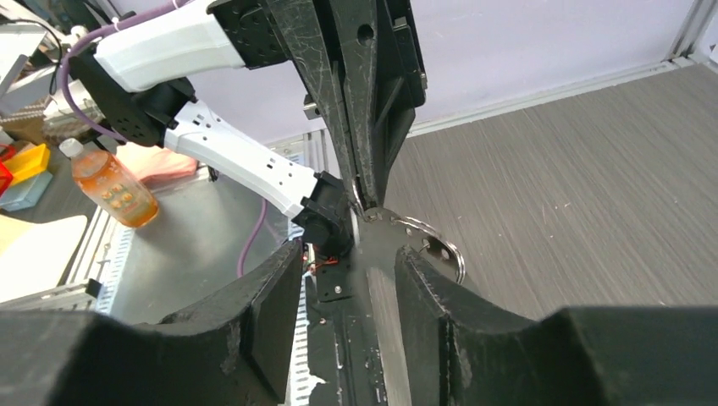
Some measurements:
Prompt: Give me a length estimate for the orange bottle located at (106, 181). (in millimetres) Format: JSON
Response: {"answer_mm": 207}

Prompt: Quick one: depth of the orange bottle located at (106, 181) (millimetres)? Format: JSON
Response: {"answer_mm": 660}

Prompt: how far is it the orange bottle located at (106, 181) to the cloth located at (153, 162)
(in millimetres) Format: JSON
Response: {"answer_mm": 188}

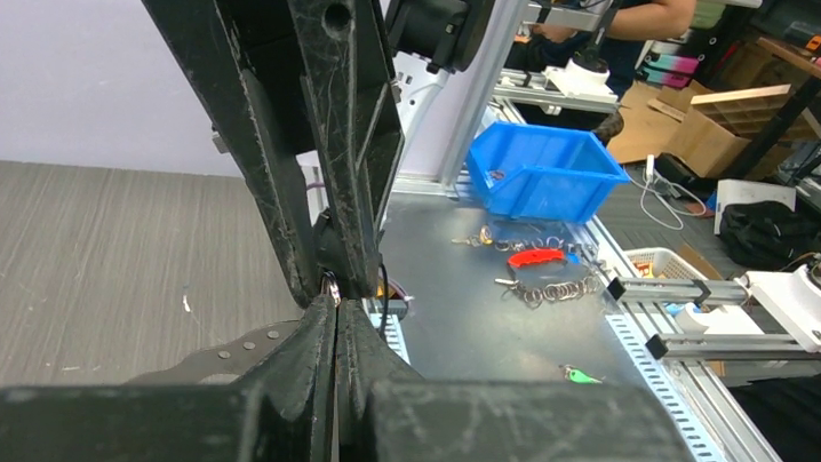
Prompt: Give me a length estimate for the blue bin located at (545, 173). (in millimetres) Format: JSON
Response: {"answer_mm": 262}

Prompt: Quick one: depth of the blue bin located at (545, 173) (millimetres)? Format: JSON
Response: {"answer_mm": 828}

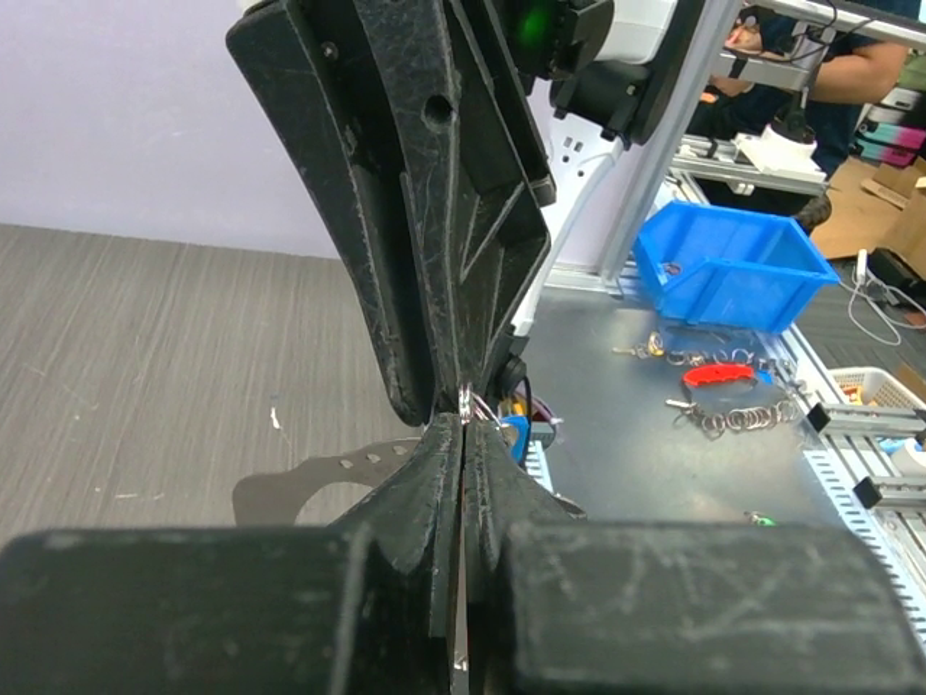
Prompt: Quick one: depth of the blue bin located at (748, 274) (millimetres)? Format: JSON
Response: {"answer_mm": 840}

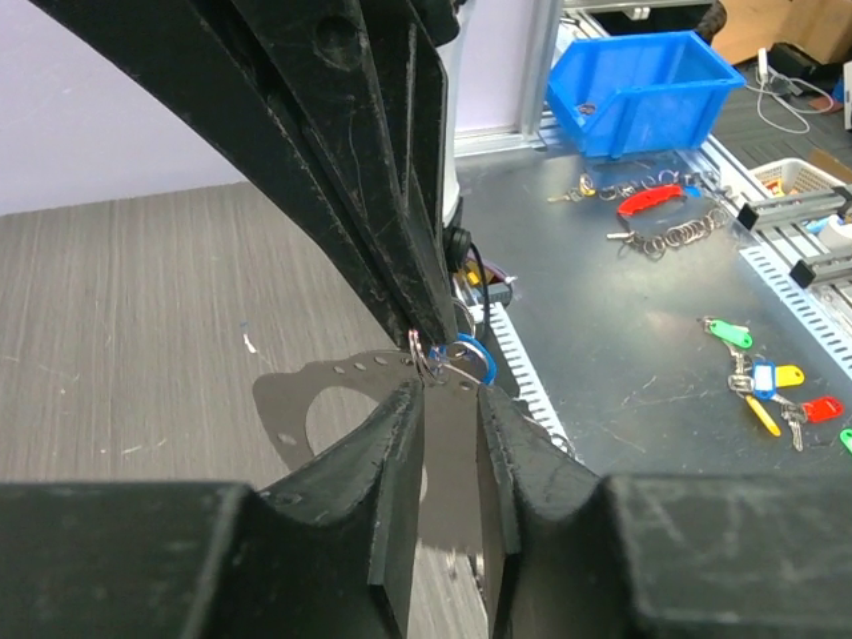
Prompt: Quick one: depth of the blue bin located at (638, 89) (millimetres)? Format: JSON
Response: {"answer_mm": 774}

